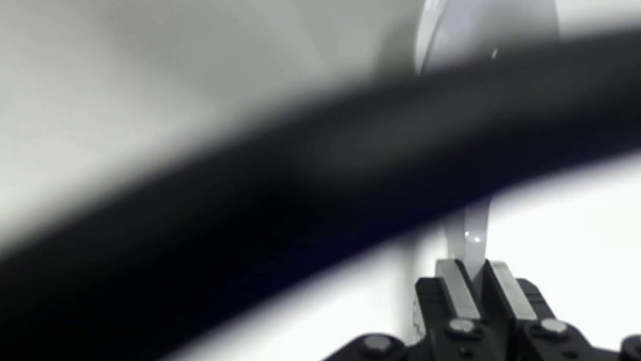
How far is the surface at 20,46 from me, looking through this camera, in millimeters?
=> about 167 millimeters
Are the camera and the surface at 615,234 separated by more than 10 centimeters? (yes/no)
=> yes
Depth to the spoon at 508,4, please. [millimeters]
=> about 169 millimeters
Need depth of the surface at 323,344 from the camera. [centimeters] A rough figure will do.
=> about 19 centimeters
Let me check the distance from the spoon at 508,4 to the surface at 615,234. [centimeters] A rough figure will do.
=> about 8 centimeters
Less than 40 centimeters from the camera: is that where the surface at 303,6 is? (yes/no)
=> yes
